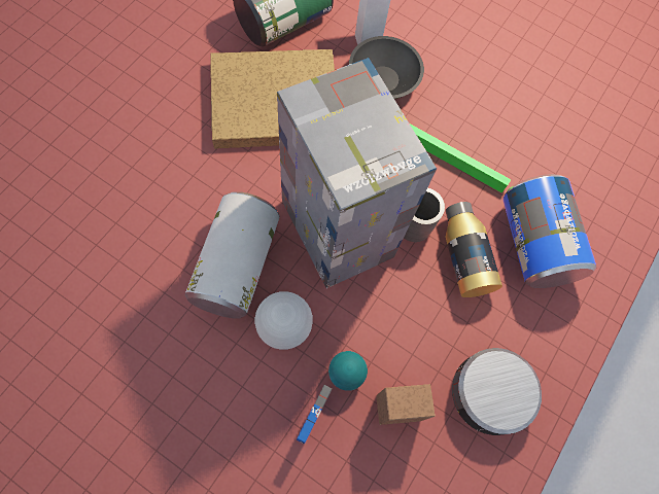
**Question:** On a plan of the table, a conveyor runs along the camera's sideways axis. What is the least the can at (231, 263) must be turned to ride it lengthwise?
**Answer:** 74°.

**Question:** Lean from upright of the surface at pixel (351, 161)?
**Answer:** 90°.

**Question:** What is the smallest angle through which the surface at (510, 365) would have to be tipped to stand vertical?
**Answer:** 90°.

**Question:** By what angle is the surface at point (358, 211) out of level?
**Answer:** 90°.

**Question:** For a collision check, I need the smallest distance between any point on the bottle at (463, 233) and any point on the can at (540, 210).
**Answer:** 3 cm.

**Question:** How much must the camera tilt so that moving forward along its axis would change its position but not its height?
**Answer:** 69°.

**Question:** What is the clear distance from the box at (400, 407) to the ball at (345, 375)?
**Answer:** 2 cm.

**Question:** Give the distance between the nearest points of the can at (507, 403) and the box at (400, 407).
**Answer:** 4 cm.

